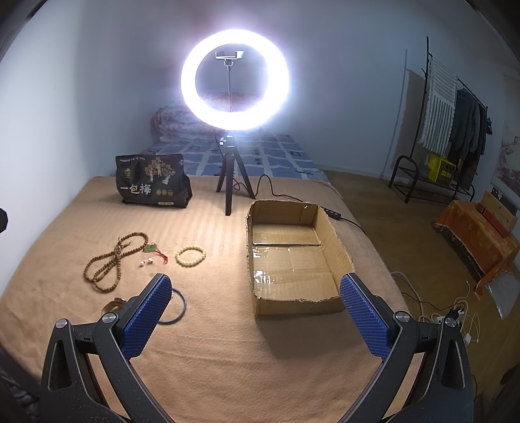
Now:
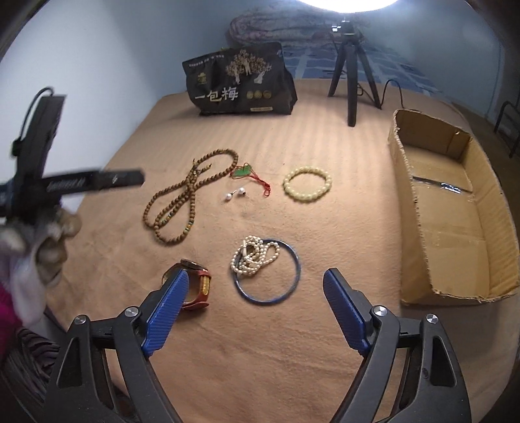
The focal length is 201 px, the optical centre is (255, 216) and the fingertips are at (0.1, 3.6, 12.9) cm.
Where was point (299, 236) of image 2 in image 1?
[184, 285]
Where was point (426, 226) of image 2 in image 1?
[271, 273]
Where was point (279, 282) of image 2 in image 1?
[173, 311]
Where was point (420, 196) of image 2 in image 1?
[268, 256]
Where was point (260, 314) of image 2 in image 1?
[164, 329]
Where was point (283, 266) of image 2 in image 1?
[175, 302]
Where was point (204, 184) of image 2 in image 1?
[126, 255]
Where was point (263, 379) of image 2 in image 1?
[172, 370]
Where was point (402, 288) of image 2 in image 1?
[254, 310]
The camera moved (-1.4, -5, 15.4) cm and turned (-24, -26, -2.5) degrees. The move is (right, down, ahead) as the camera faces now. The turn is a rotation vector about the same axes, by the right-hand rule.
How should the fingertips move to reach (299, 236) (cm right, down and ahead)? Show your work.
Match in image 1: (184, 285)
Lens distortion: too large to triangulate
Depth by eye ≈ 21.6 cm
Right of the camera = (x - centre x) · depth / focal length = (299 - 255) · 21.6 / 201 = 4.7 cm
Down from the camera = (y - centre y) · depth / focal length = (236 - 216) · 21.6 / 201 = 2.1 cm
Offset = (right, down, depth) - fingertips = (4.7, 2.1, 21.6) - (0.1, 3.6, 12.9) = (4.6, -1.5, 8.7) cm
Would closing now pinch that exact spot? no
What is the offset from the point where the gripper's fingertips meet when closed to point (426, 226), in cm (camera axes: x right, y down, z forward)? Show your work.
Match in image 1: (271, 273)
Lens distortion: too large to triangulate
Depth by eye ≈ 17.3 cm
Right of the camera ≈ 20.3 cm
Down from the camera ≈ 1.3 cm
Offset = (right, down, depth) - fingertips = (20.3, 1.3, 17.3) - (0.1, 3.6, 12.9) = (20.2, -2.3, 4.4) cm
Would closing now pinch that exact spot? no
